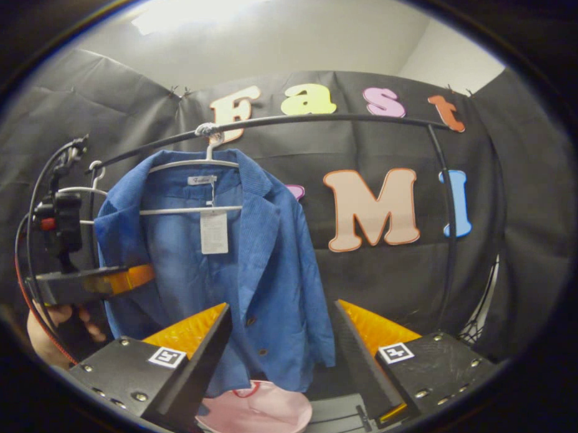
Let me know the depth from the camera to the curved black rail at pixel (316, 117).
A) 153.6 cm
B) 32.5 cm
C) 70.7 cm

B

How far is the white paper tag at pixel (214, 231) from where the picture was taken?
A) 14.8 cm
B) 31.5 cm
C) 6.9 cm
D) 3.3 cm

B

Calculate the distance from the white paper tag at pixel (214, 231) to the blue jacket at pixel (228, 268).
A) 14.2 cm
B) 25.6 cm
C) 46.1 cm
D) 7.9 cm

D

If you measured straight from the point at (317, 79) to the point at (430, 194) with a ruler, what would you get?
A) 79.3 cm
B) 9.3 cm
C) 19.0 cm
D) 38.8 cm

A

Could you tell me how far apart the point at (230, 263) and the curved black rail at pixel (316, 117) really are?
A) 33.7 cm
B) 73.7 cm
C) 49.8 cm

A

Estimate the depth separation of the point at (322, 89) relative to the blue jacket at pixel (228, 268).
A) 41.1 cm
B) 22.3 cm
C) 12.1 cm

A

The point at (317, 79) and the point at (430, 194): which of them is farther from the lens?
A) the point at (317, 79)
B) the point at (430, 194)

A

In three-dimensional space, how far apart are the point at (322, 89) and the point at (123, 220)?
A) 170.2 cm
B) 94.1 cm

B

